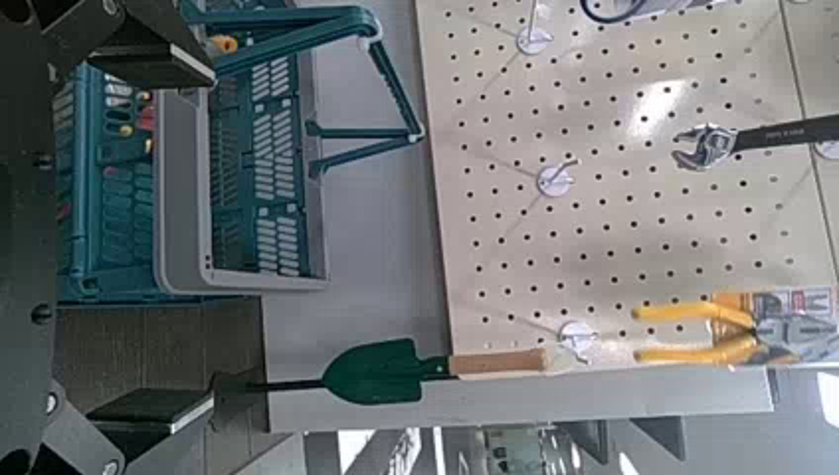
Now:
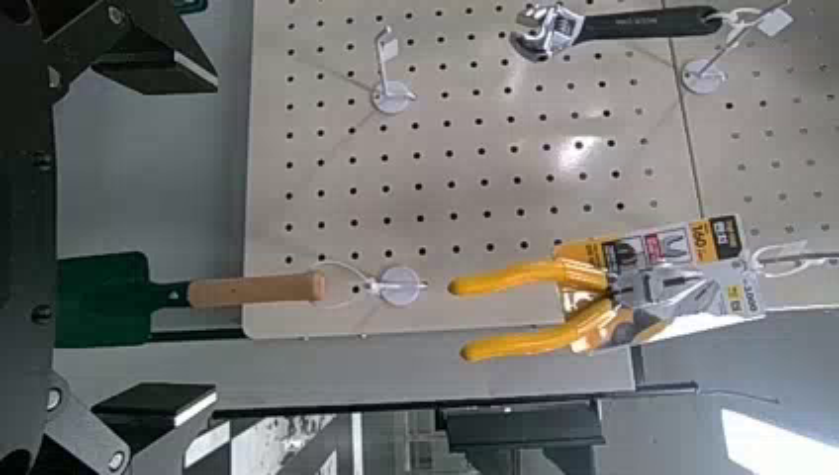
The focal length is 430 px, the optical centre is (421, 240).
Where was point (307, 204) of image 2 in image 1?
[494, 275]
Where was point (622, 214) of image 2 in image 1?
[760, 271]
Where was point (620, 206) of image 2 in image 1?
[758, 265]
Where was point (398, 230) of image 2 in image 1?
[570, 293]
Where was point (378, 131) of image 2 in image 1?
[546, 211]
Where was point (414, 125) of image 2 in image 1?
[575, 205]
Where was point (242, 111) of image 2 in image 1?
[421, 192]
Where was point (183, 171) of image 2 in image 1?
[380, 244]
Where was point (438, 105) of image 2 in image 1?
[593, 186]
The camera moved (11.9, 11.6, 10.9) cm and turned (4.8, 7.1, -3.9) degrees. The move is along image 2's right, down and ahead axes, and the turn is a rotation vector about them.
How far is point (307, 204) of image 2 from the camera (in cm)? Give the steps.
Same point in image 1: (494, 275)
Lens distortion: small
Without the rotation = (494, 275) rotated by (-4.8, -7.1, 3.9) degrees = (437, 314)
Disparity in x = 437 − 307 = 130 px
Pixels from centre = 437 − 421 = 16 px
Depth = (focal length × move right − pixels from centre × move ahead) ÷ disparity = (430 × 11.9 − 16 × 10.9) ÷ 130 = (5117 − 174.4) ÷ 130 = 4942.6 ÷ 130 = 38.0 cm
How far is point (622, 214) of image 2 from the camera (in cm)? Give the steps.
Same point in image 1: (760, 271)
Lens distortion: small
Without the rotation = (760, 271) rotated by (-4.8, -7.1, 3.9) degrees = (680, 323)
Disparity in y = 323 − 214 = 109 px
Pixels from centre = 323 − 240 = 83 px
Depth = (focal length × move down − pixels from centre × move ahead) ÷ disparity = (430 × 11.6 − 83 × 10.9) ÷ 109 = (4988 − 904.7) ÷ 109 = 4083.3 ÷ 109 = 37.5 cm
